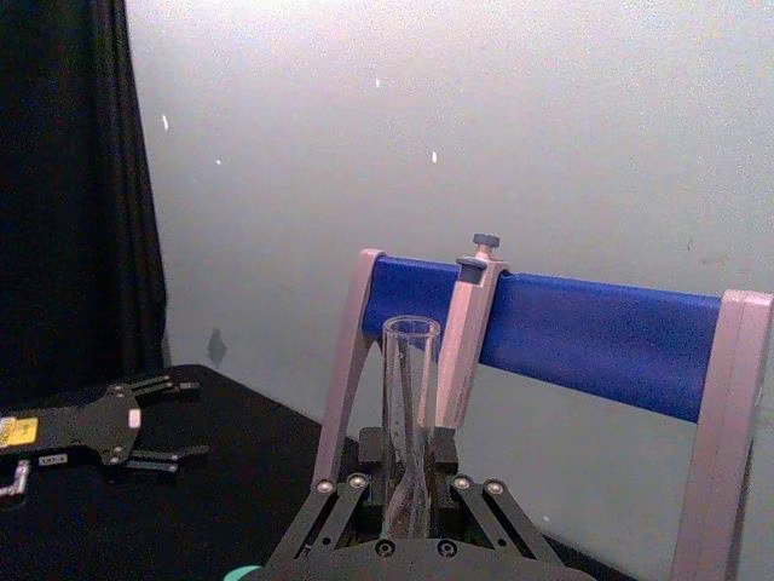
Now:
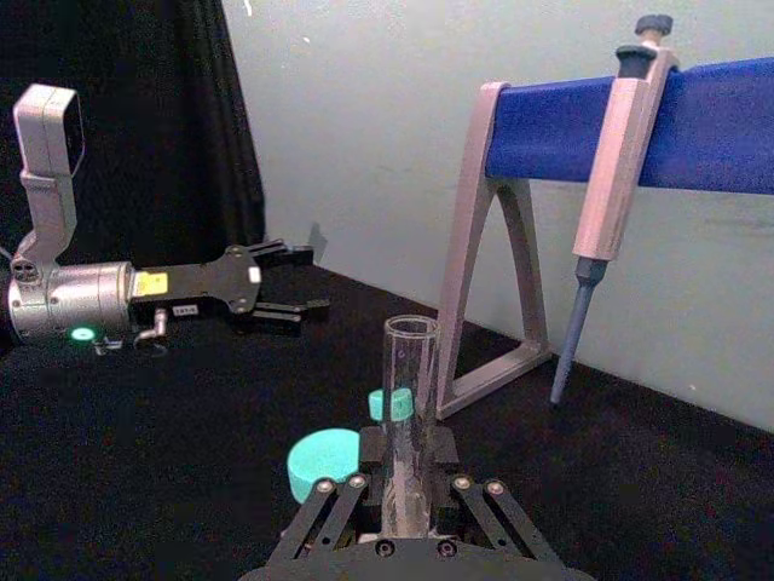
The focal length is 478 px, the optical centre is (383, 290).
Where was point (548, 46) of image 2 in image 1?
[424, 211]
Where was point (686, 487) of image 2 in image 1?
out of view
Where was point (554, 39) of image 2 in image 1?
[429, 206]
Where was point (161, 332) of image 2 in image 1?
[21, 487]
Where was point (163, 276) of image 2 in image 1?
[33, 422]
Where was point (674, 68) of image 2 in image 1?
[504, 272]
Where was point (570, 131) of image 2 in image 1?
[429, 305]
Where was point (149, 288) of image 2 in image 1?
[14, 437]
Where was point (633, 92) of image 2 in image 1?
[469, 293]
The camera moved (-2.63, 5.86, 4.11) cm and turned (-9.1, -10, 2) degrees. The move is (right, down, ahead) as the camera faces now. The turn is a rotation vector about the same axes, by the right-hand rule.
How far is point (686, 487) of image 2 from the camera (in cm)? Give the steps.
Match in image 1: out of view, so can't triangulate
Estimated depth ≈ 32.4 cm
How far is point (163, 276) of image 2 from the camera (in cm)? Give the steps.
Match in image 1: (33, 422)
Lens distortion: small
Corrected for the turn = (33, 422) rotated by (9.1, 10, -2) degrees = (158, 343)
Shift in y = 343 - 276 = 67 px
Pixels from centre = 343 - 290 = 53 px
Depth = (focal length · move down - pixels from centre · move ahead) / shift = (478 · 5.86 - 53 · 4.11) / 67 = (2801.08 - 217.83) / 67 = 2583.25 / 67 = 38.6 cm
